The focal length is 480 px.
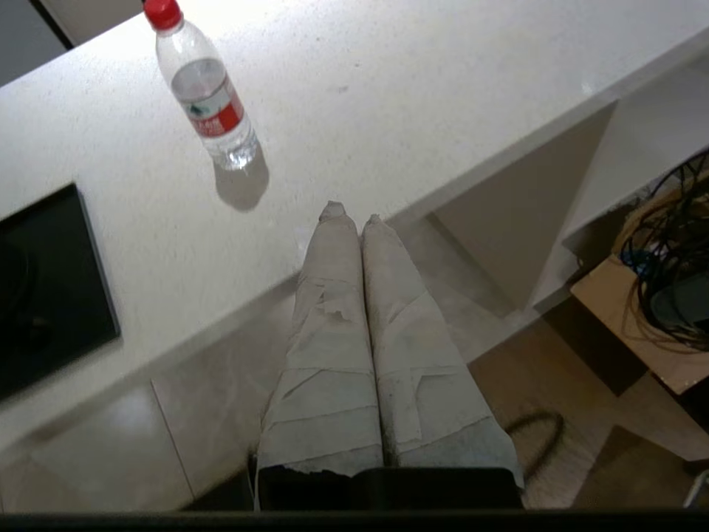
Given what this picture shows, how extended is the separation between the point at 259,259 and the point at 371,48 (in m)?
0.34

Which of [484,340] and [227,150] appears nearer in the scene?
[227,150]

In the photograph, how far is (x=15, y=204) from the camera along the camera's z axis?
1.972 feet

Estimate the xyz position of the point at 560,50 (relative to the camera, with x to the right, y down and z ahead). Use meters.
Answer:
(0.255, -0.268, 0.606)

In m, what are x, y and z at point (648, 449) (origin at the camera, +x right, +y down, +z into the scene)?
(0.720, 0.452, 1.207)

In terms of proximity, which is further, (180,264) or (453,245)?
(453,245)

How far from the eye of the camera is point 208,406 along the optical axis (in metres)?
1.33

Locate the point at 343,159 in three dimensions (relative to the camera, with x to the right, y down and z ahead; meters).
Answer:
(-0.016, -0.127, 0.570)

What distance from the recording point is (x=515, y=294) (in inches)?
51.24

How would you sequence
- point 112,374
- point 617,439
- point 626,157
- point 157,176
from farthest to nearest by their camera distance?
1. point 617,439
2. point 626,157
3. point 157,176
4. point 112,374

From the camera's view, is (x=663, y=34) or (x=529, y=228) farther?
(x=529, y=228)

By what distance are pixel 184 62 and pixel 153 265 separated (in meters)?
0.23

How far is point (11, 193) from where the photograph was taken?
61.0cm

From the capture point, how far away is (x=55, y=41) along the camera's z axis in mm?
1556

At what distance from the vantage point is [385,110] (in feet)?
1.95

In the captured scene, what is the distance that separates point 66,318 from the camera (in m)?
0.51

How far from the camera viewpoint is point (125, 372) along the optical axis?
48.5cm

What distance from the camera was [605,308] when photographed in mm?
1153

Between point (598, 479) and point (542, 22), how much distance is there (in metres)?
1.06

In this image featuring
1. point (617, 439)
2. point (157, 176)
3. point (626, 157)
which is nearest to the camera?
point (157, 176)

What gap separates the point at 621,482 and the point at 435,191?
40.88 inches

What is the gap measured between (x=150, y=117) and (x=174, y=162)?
9.8 cm

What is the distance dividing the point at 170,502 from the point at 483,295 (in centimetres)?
104.0
